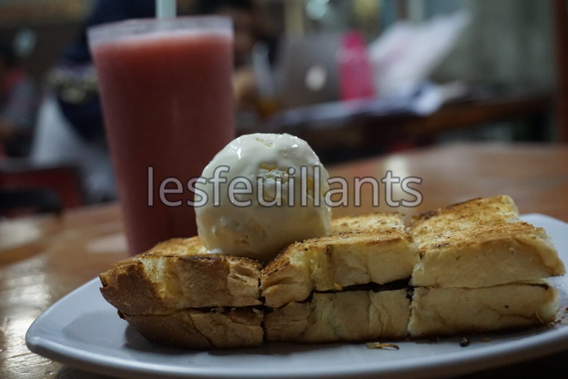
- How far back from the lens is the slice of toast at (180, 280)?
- 10.5 inches
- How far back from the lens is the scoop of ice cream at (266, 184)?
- 11.3 inches
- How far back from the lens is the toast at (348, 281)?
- 10.4 inches
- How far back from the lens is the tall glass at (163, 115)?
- 14.8 inches
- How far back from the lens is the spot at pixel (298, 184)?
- 11.4 inches
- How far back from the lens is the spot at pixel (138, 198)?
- 15.1 inches
